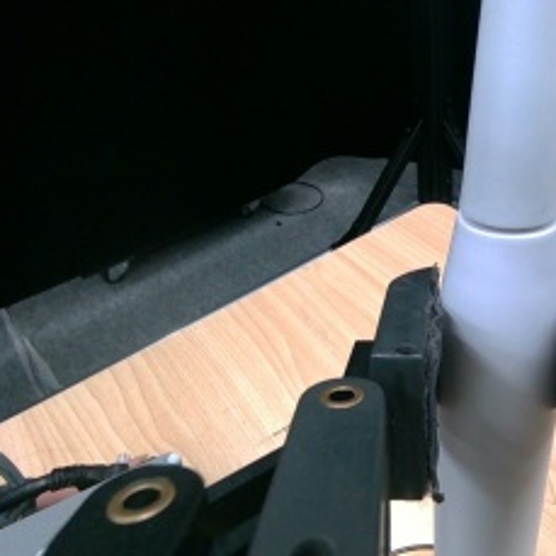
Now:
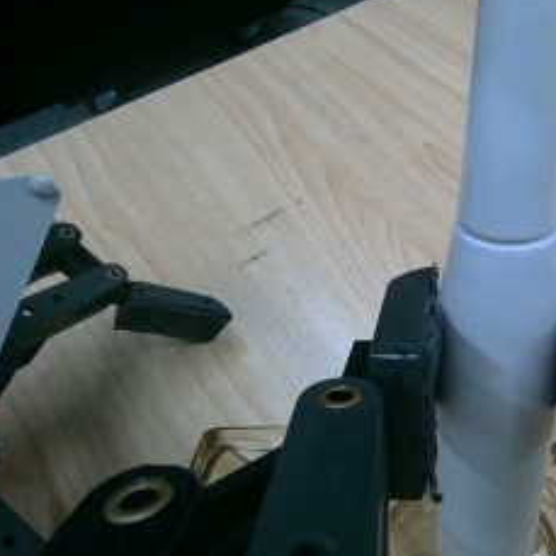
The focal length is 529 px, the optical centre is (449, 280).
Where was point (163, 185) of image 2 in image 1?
[206, 402]
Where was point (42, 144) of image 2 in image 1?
[112, 369]
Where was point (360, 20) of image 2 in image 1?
[353, 257]
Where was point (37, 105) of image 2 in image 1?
[58, 280]
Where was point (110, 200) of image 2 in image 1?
[166, 416]
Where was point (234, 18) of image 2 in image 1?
[239, 198]
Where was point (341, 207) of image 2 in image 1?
hidden
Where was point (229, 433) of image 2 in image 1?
out of view
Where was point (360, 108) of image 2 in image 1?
[353, 332]
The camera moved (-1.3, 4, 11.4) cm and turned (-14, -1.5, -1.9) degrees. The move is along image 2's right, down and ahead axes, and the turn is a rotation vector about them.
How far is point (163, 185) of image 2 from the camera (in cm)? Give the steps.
Match in image 1: (206, 402)
Lens distortion: small
With the camera's turn undone = (206, 402) rotated by (14, 1.5, 1.9) degrees = (226, 262)
Parallax in y = 262 - 185 = 77 px
Pixels from centre = 262 - 280 = -18 px
Depth = (focal length * move down - pixels from centre * move ahead) / parallax = (529 * 4 - (-18) * 11.4) / 77 = (2116 - (-205.2)) / 77 = 2321.2 / 77 = 30.1 cm
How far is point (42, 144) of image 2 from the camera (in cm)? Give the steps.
Match in image 1: (112, 369)
Lens distortion: small
With the camera's turn undone = (112, 369) rotated by (14, 1.5, 1.9) degrees = (133, 228)
Parallax in x = 133 - 42 = 91 px
Pixels from centre = 133 - 449 = -316 px
Depth = (focal length * move right - pixels from centre * move ahead) / parallax = (529 * (-1.3) - (-316) * 11.4) / 91 = (-687.7 - (-3602.4)) / 91 = 2914.7 / 91 = 32.0 cm
